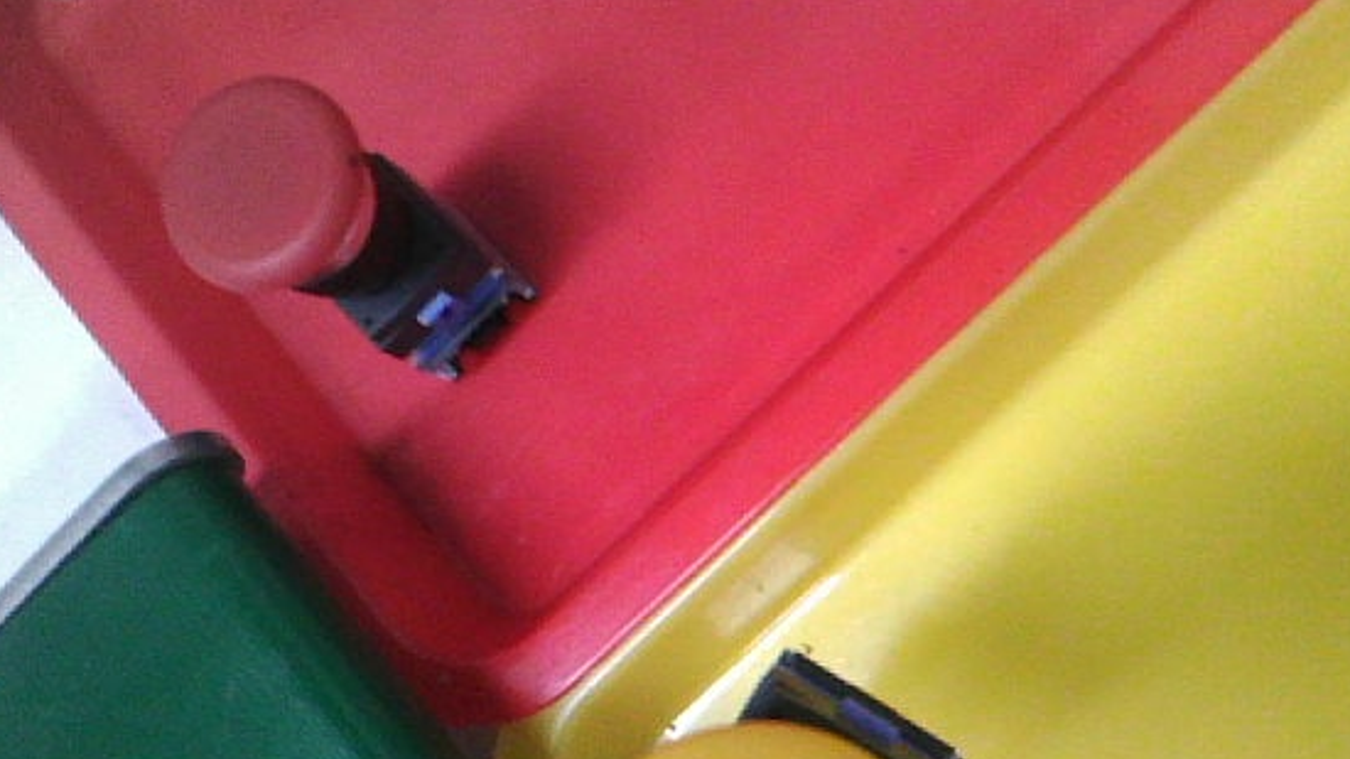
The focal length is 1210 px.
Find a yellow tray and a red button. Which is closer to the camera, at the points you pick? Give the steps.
Yellow tray: at (1184, 541), depth ≈ 24.4 cm
Red button: at (268, 190), depth ≈ 21.2 cm
Compare the depths: 21.2 < 24.4
Closer: red button
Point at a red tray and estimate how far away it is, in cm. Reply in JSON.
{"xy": [759, 195], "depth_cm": 26.8}
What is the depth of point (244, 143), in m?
0.214
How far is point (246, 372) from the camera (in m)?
0.277
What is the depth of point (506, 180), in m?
0.284
